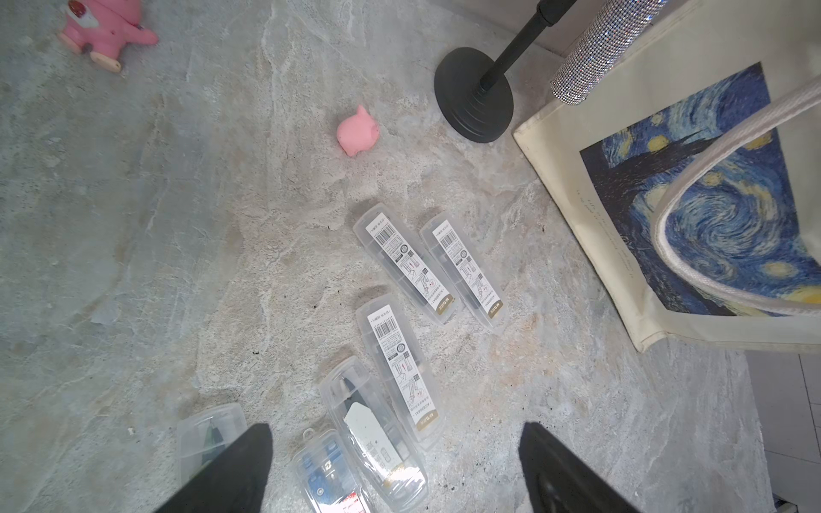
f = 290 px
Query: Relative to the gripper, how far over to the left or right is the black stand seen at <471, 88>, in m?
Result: right by 0.089
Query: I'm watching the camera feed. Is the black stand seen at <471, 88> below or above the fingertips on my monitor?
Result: above
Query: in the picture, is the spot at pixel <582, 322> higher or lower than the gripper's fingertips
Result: higher
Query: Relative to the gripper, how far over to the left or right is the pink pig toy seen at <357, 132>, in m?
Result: left by 0.040
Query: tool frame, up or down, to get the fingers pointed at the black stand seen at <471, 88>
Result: up
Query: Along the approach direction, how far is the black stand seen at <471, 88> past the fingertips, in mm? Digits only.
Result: 343
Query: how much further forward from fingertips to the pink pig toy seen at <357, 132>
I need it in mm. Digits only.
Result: 239
